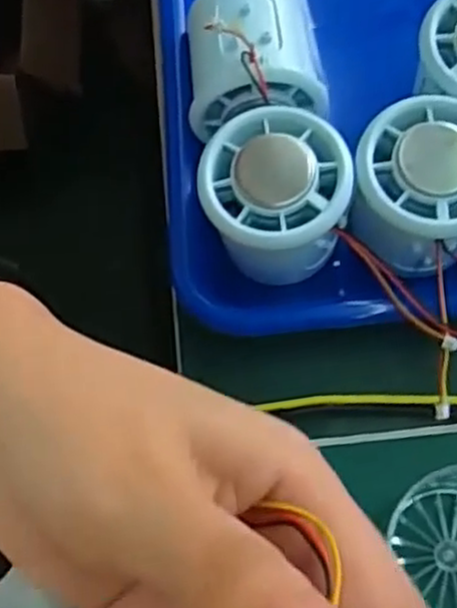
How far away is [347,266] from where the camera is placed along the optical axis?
308 millimetres

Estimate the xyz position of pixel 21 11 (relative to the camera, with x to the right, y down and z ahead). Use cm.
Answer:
(-30.6, -43.5, 112.1)

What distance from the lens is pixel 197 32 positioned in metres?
0.308

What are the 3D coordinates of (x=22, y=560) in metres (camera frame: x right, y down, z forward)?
(-0.053, 0.067, 0.197)

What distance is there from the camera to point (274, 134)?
10.88 inches

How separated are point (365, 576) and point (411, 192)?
0.482 feet

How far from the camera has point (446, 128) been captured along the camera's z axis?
0.888ft

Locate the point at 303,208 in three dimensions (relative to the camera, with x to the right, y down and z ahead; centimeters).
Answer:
(2.8, -3.5, 27.2)

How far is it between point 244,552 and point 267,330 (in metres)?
0.159

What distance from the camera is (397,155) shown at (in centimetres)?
27.1

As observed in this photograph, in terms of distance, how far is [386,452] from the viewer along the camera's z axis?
30.4cm

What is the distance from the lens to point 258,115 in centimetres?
28.2

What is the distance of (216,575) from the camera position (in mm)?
135

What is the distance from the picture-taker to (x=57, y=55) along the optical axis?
3.753 ft
